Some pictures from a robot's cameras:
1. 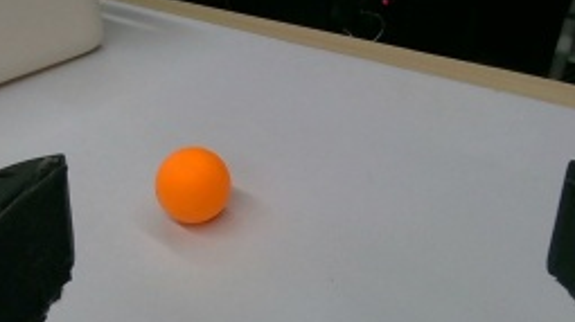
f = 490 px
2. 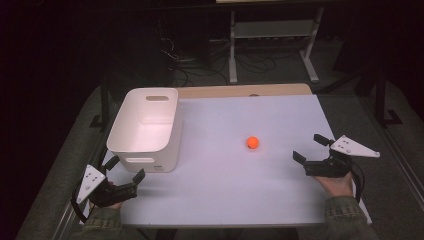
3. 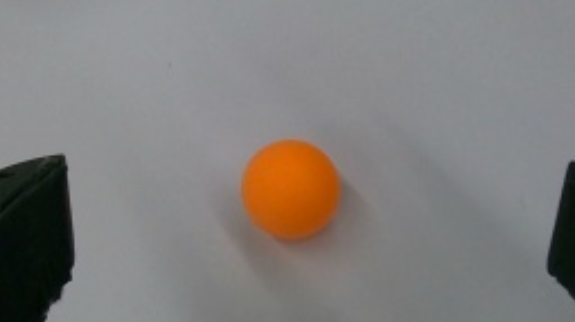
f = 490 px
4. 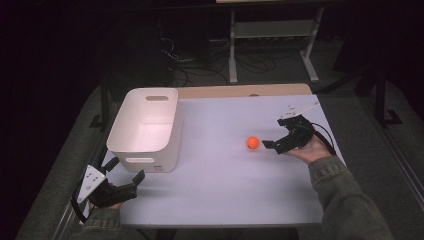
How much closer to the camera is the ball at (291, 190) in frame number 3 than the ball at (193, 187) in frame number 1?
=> 6.1cm
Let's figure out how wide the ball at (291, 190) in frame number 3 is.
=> 3.9cm
